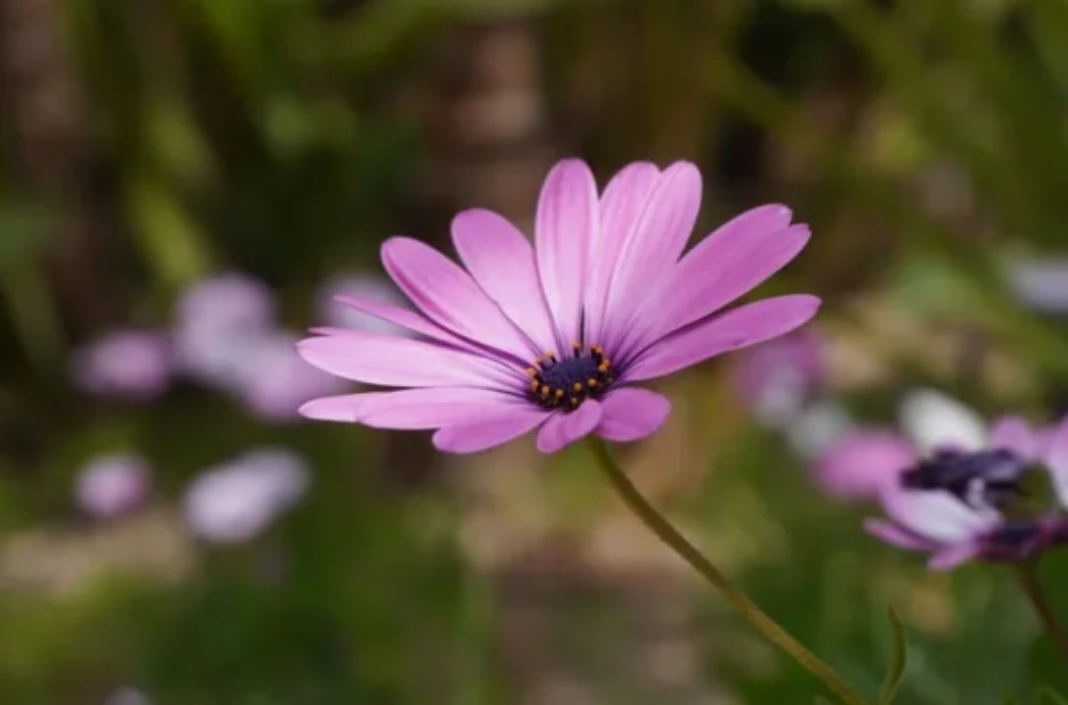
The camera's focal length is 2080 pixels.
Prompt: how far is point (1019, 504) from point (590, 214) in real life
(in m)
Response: 0.064 metres

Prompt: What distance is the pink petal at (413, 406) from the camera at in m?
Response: 0.231 metres

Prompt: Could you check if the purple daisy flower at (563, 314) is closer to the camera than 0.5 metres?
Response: yep

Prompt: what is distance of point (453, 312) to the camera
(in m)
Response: 0.251 metres

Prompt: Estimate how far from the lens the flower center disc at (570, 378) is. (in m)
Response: 0.249 metres

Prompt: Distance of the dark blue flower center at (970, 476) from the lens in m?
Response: 0.257 metres

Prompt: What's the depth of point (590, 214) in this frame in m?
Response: 0.256 metres

